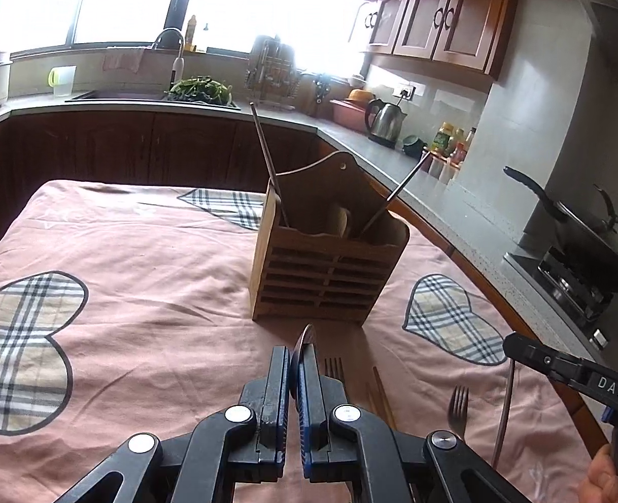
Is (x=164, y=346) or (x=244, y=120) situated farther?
(x=244, y=120)

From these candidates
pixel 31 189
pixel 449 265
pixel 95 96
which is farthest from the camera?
pixel 95 96

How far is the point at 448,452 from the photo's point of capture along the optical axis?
57mm

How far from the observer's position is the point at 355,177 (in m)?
0.337

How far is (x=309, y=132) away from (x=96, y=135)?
0.920 m

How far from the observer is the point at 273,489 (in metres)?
0.181

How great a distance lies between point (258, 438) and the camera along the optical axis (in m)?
0.069

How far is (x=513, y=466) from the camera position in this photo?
23.0cm

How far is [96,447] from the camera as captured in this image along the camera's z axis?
15.4 cm

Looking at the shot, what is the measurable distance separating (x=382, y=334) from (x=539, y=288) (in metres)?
0.421

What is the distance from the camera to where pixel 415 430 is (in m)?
0.259

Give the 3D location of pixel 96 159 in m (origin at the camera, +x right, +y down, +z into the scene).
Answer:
(-0.887, -0.410, 1.066)

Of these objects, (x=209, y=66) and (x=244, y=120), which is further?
(x=209, y=66)

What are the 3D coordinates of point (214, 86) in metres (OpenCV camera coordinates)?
(-0.438, -0.802, 1.309)

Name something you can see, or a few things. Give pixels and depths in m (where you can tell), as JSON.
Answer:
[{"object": "wooden holder", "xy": [328, 271], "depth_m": 0.319}, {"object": "desk", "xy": [142, 265], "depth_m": 0.345}, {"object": "spoon", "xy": [306, 339]}]

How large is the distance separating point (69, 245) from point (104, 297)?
0.396ft

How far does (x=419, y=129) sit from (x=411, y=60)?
386mm

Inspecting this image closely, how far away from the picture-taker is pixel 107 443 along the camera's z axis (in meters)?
0.161
